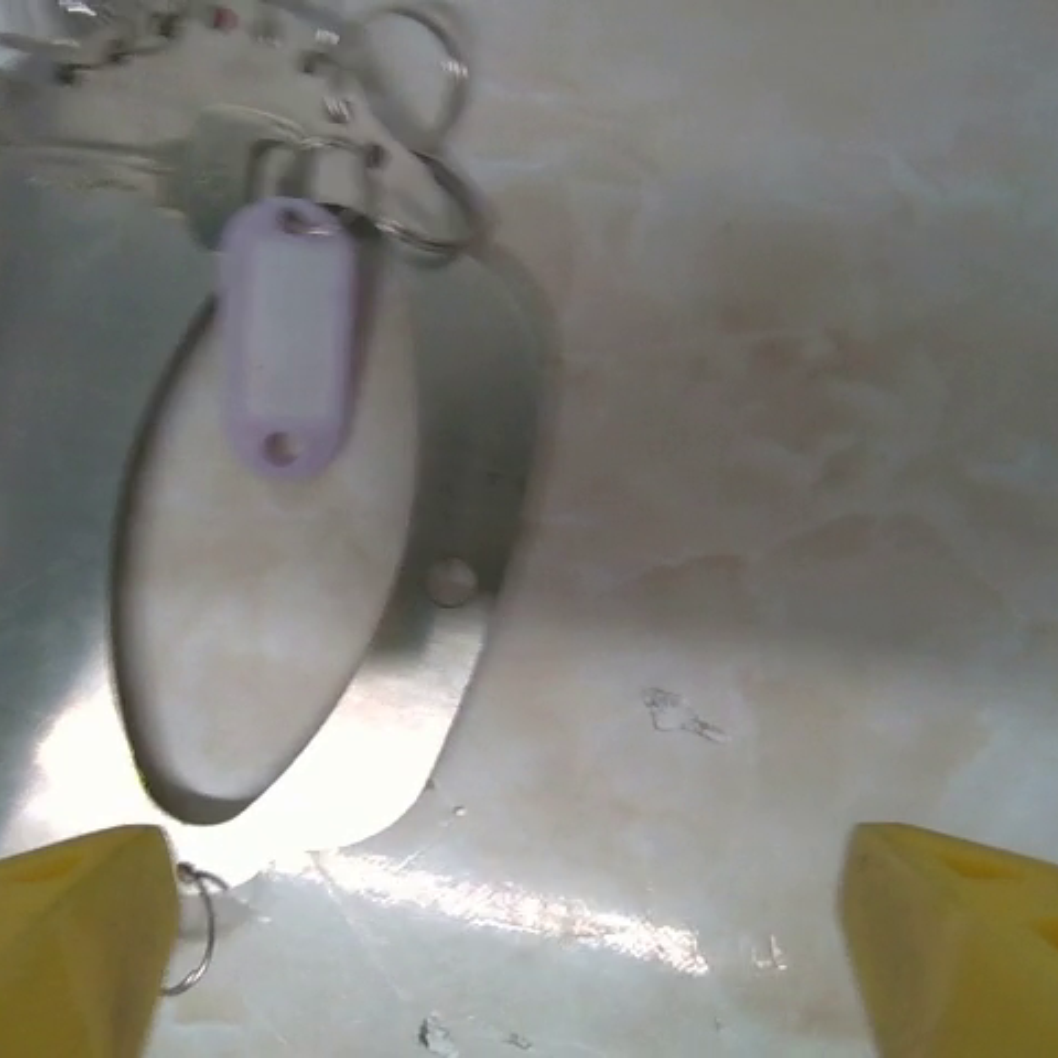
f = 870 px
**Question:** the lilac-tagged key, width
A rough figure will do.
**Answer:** ~1 inch

